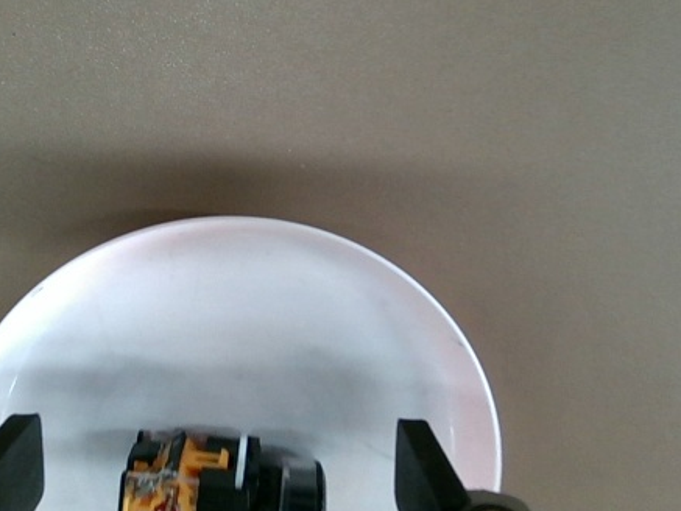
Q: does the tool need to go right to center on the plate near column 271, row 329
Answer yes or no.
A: yes
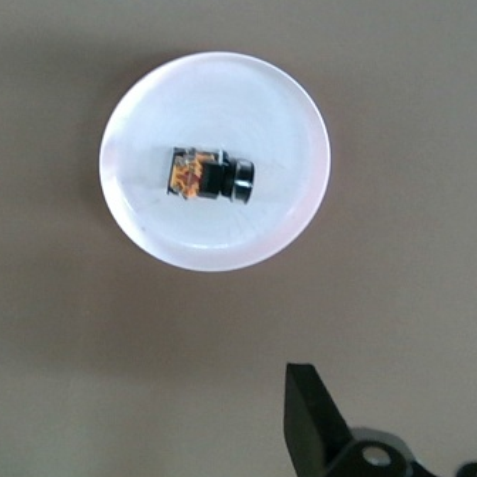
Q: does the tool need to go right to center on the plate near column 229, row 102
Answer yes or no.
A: yes
